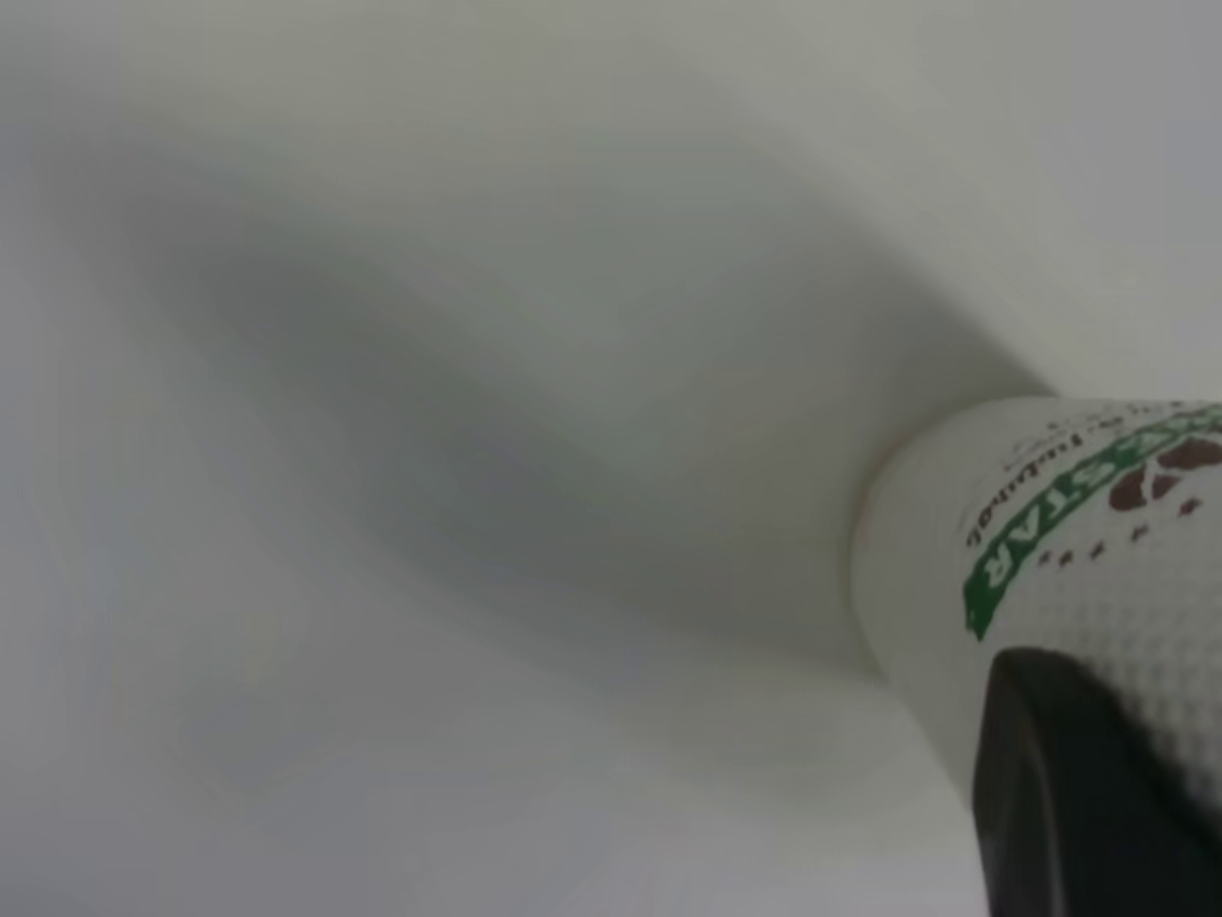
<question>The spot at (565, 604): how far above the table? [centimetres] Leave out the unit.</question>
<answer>0.0</answer>
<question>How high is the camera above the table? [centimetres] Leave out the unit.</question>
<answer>21.1</answer>
